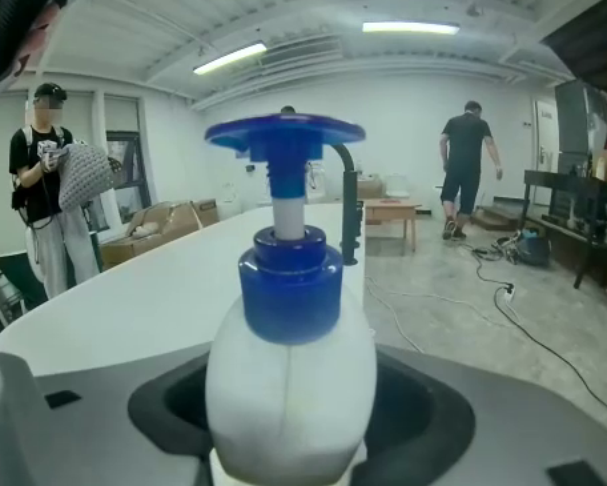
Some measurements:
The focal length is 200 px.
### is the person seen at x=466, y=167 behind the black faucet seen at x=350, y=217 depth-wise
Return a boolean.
True

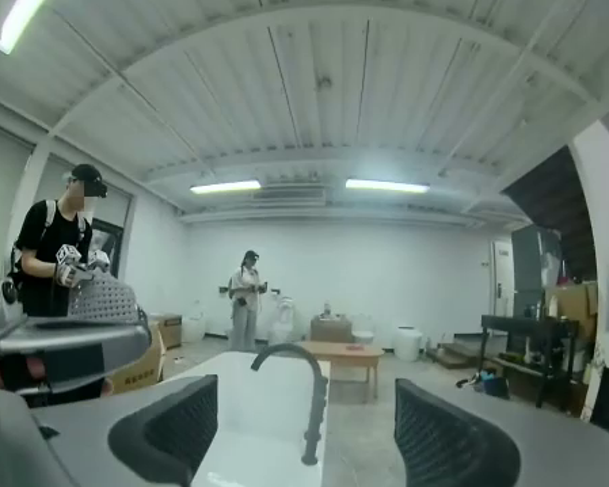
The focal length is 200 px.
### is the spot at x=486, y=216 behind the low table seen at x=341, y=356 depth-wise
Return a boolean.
True

